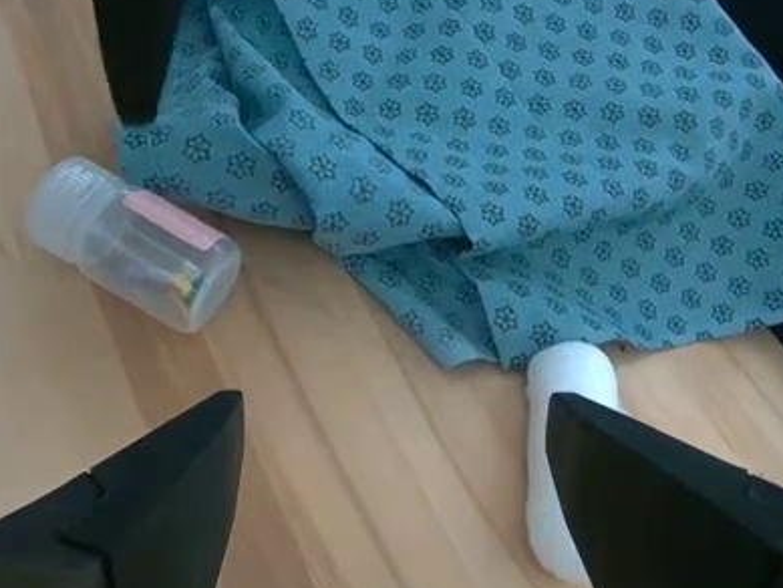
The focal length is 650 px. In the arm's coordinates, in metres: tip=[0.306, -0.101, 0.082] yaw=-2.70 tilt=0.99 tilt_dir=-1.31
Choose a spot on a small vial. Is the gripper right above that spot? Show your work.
Small vial: at (151, 252)
Going straight down, the gripper lands at: (293, 553)
Gap right in the image ≈ -0.053 m
Gap up in the image ≈ 0.077 m
Image right, in the arm's axes = (cos(yaw), sin(yaw)) = (cos(-2.70), sin(-2.70)) = (-0.904, -0.427)
Image up, in the arm's axes = (-sin(yaw), cos(yaw)) = (0.427, -0.904)
Move = gap right * image right + gap up * image up = -0.053 * (-0.904, -0.427) + 0.077 * (0.427, -0.904) = (0.081, -0.047) m
New position = tip + move = (0.306, -0.101) + (0.081, -0.047) = (0.387, -0.148) m
Length of the move = sqrt(0.081^2 + (-0.047)^2) = 0.094 m
Lined up (within 0.02 m)? 0.094 >= 0.02, so no
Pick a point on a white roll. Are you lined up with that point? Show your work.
White roll: at (572, 369)
Going straight down, the gripper lands at: (293, 553)
Gap right in the image ≈ 0.090 m
Gap up in the image ≈ 0.061 m
Image right, in the arm's axes = (cos(yaw), sin(yaw)) = (cos(-2.70), sin(-2.70)) = (-0.904, -0.427)
Image up, in the arm's axes = (-sin(yaw), cos(yaw)) = (0.427, -0.904)
Move = gap right * image right + gap up * image up = 0.090 * (-0.904, -0.427) + 0.061 * (0.427, -0.904) = (-0.055, -0.094) m
New position = tip + move = (0.306, -0.101) + (-0.055, -0.094) = (0.251, -0.195) m
Length of the move = sqrt((-0.055)^2 + (-0.094)^2) = 0.109 m
Lined up (within 0.02 m)? 0.109 >= 0.02, so no
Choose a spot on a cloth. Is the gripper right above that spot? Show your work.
Cloth: at (492, 107)
Going straight down, the gripper lands at: (293, 553)
Gap right in the image ≈ 0.066 m
Gap up in the image ≈ 0.171 m
Image right, in the arm's axes = (cos(yaw), sin(yaw)) = (cos(-2.70), sin(-2.70)) = (-0.904, -0.427)
Image up, in the arm's axes = (-sin(yaw), cos(yaw)) = (0.427, -0.904)
Move = gap right * image right + gap up * image up = 0.066 * (-0.904, -0.427) + 0.171 * (0.427, -0.904) = (0.013, -0.183) m
New position = tip + move = (0.306, -0.101) + (0.013, -0.183) = (0.319, -0.284) m
Length of the move = sqrt(0.013^2 + (-0.183)^2) = 0.183 m
Lined up (within 0.02 m)? 0.183 >= 0.02, so no
